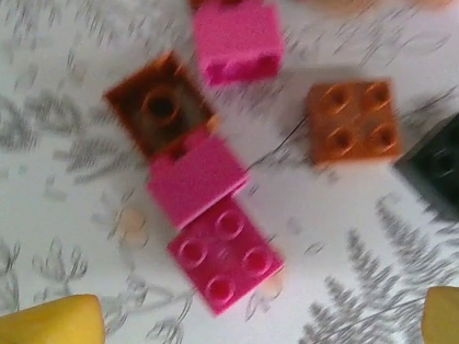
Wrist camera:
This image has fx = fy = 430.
**Question:** Which way do you tap the pink lego at (240, 43), right or left in this view, to open the gap between it and the studs-up orange block at (354, 127)?
**Answer:** Left.

**Question:** Suppose the studs-up orange block at (354, 127) gets nudged to the left in the picture; would it end up more centred?
**Answer:** Yes.

**Question:** Using screen coordinates where y increases downward, is the dy needed to move a cursor from the pink lego at (240, 43) to the studs-up orange block at (354, 127) positive or negative?
**Answer:** Positive.

